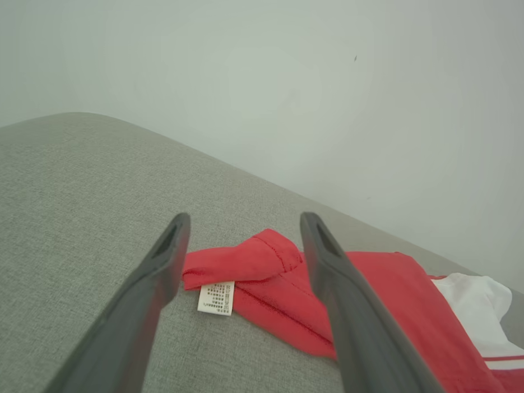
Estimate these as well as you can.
Judging by the image, how wide do you think the white care label located at (215, 293) is (inches)? No need to be exact. Don't use digits. -> One inch.
How far away from the viewer does the cloth located at (262, 264) sit (inches)? No need to be exact. Don't use digits. -> Nine inches.
